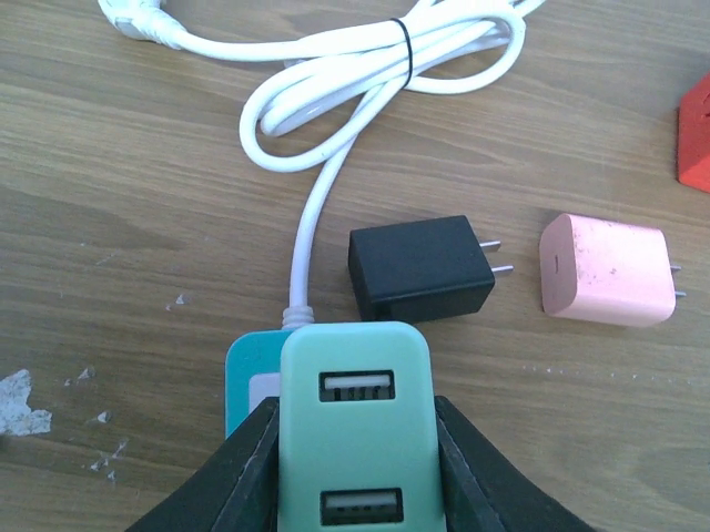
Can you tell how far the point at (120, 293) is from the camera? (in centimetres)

17.5 cm

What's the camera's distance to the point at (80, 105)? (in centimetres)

20.6 cm

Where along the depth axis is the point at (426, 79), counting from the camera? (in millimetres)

222 mm

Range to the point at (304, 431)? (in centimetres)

7.0 cm

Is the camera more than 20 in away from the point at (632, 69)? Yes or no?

No

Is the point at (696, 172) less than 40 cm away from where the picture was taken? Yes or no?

Yes

